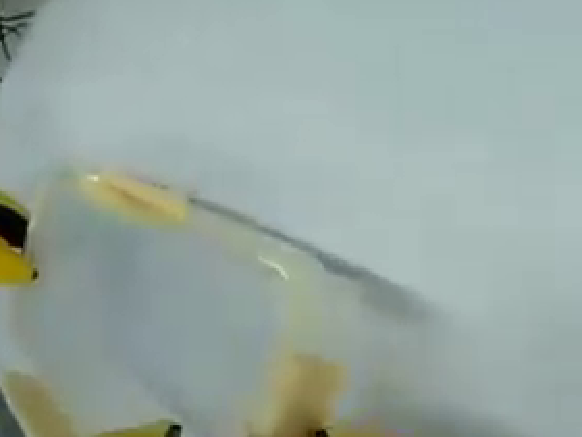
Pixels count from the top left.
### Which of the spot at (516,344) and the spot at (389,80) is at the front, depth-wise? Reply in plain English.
Between the spot at (389,80) and the spot at (516,344), the nearer to the camera turns out to be the spot at (516,344).

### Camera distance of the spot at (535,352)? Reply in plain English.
The scene depth at the spot at (535,352) is 138 mm.

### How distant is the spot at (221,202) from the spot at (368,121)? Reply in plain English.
The distance separating the spot at (368,121) and the spot at (221,202) is roughly 90 mm.

